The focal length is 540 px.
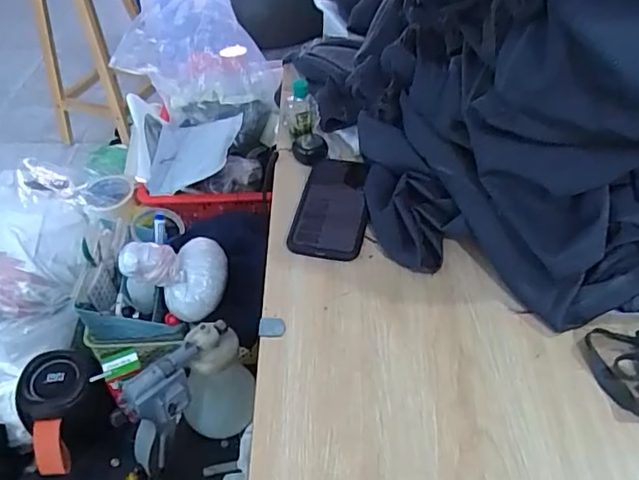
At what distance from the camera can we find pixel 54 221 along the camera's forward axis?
1.291 metres

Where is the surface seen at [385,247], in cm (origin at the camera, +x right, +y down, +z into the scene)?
(6.9, 0.7, 57.0)

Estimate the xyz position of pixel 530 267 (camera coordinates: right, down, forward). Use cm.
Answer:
(20.2, 2.7, 53.1)

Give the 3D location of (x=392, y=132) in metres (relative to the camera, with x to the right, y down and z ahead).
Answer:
(0.086, -0.127, 0.646)

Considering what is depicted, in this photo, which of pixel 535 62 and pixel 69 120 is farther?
pixel 69 120

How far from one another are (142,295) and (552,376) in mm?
586

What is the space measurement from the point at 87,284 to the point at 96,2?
1.587m

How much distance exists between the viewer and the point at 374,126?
65.3cm

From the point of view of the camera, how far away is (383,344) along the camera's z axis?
1.604 feet

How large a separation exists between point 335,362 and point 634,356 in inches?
10.06

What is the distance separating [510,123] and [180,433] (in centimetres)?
59.8

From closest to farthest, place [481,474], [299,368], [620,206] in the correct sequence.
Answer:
1. [481,474]
2. [299,368]
3. [620,206]

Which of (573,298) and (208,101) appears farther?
(208,101)

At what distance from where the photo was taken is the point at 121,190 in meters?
1.021

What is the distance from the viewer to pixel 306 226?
0.584 metres

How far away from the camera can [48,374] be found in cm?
72.3

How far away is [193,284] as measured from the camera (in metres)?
0.776

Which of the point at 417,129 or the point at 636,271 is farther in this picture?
the point at 417,129

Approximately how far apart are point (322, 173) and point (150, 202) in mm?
438

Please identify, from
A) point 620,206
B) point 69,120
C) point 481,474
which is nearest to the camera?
point 481,474

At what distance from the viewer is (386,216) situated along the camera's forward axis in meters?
0.580

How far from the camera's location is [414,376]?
46.8cm

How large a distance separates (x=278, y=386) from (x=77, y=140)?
2223 mm
